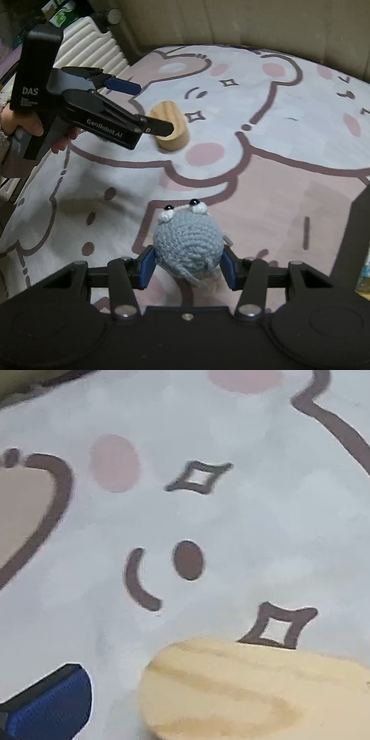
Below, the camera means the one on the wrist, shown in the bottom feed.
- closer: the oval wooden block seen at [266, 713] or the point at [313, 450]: The oval wooden block seen at [266, 713].
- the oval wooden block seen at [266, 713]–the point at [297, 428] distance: 17 centimeters.
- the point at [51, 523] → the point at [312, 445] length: 15 centimeters.
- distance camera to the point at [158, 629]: 23 centimeters.
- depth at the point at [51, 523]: 28 centimeters.
